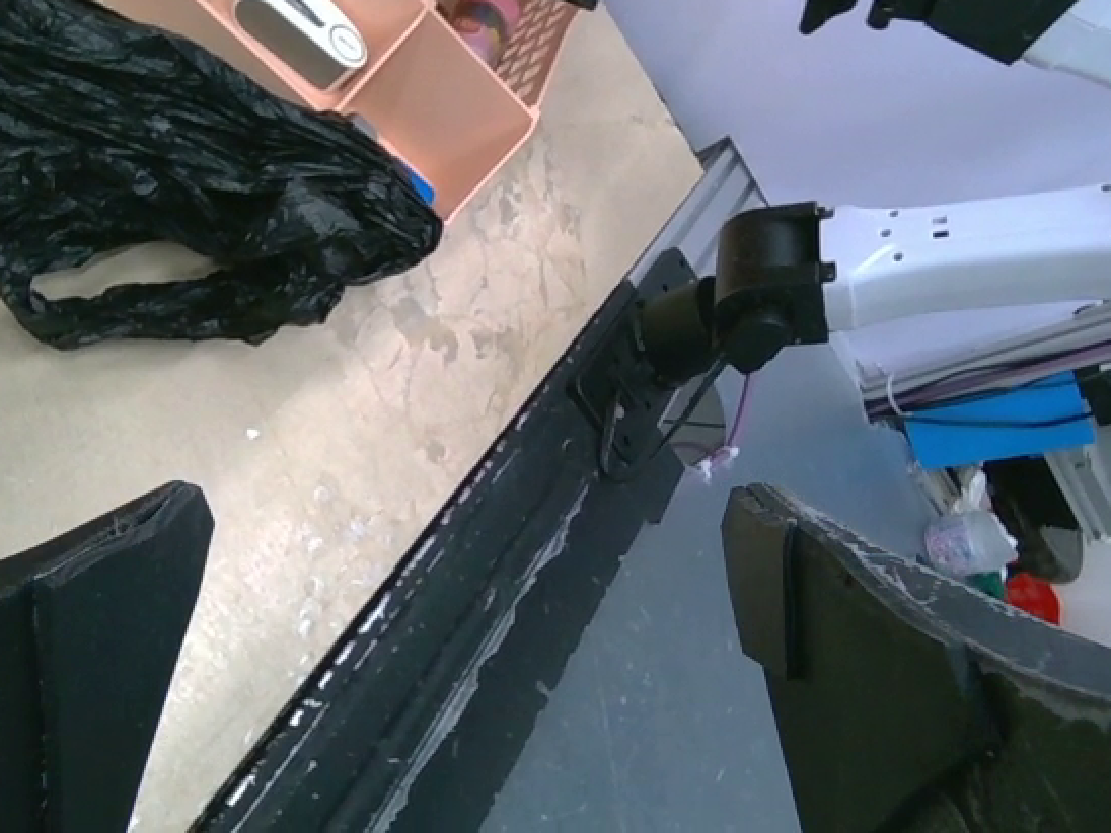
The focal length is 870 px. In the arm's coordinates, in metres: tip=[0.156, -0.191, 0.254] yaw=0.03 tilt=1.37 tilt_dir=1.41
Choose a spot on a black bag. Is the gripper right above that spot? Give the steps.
Black bag: at (88, 142)
Where the gripper would land: (30, 649)
Error right in the image ≈ -0.038 m (measured parallel to the ground, though from here the point appears right of the landing spot)
Error up in the image ≈ 0.169 m
Image right, in the arm's axes = (cos(yaw), sin(yaw)) = (cos(0.03), sin(0.03)) = (1.000, 0.030)
Image up, in the arm's axes = (-sin(yaw), cos(yaw)) = (-0.030, 1.000)
Move = error right × image right + error up × image up = -0.038 × (1.000, 0.030) + 0.169 × (-0.030, 1.000) = (-0.043, 0.168) m
Goal = tip + move = (0.156, -0.191) + (-0.043, 0.168) = (0.113, -0.023) m
Length of the move = √((-0.043)² + 0.168²) = 0.173 m
Lined up (within 0.02 m)? 0.173 ≥ 0.02, so no
